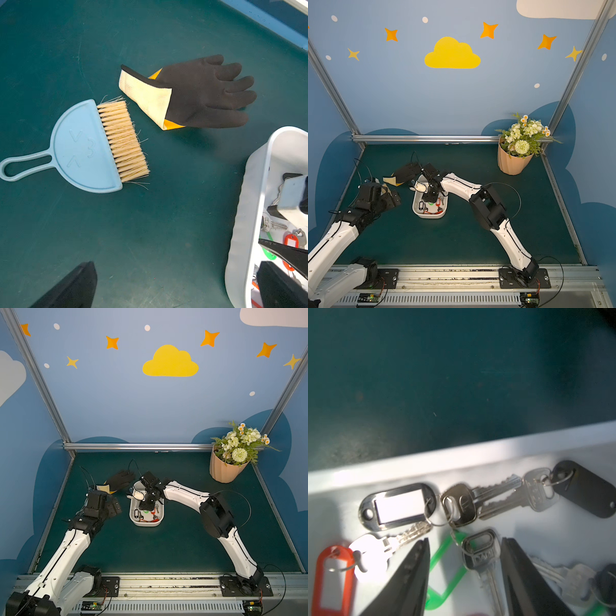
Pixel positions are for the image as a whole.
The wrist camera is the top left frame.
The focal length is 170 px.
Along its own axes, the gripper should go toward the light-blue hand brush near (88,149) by one hundred ten millimetres left and six millimetres up.
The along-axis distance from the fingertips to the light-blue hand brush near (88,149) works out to one hundred thirty-six millimetres.
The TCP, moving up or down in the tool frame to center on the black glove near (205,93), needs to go fifty-eight millimetres up.
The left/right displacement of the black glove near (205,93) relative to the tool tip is forty-two millimetres right.
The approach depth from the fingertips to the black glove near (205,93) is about two hundred thirteen millimetres.
